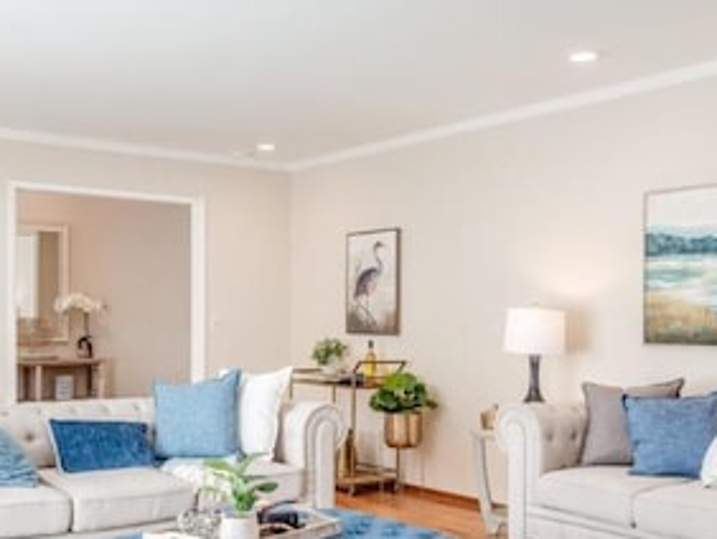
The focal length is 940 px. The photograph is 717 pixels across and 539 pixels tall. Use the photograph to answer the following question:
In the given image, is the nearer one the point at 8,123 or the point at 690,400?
the point at 690,400

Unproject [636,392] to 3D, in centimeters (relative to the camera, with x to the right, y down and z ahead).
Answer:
(142, 63, 479)

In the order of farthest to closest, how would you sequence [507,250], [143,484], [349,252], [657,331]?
[349,252] → [507,250] → [657,331] → [143,484]

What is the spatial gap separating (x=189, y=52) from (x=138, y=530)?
7.57ft

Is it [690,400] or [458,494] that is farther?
[458,494]

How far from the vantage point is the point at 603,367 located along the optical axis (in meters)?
5.43

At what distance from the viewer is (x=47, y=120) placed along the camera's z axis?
6.34 metres

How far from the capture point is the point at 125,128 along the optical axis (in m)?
6.58

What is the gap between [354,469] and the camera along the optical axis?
6815 millimetres

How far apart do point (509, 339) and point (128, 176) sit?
11.3 feet

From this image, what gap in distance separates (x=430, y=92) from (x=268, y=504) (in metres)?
2.98

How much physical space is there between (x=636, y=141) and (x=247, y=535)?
3.39 m

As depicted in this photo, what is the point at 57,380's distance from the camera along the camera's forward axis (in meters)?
8.64

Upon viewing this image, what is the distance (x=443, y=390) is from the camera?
6.49 m

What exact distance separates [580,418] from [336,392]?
2.68 metres

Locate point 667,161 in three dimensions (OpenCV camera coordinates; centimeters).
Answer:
(167, -58, 516)

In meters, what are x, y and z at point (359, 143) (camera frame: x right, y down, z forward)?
(0.01, -0.94, 7.13)

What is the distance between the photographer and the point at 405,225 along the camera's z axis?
685 centimetres

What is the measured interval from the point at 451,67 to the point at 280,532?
9.11 ft

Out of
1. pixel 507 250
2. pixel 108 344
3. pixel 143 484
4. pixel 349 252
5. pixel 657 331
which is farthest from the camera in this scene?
pixel 108 344

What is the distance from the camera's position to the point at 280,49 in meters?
4.64

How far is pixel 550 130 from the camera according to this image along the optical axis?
5823 mm
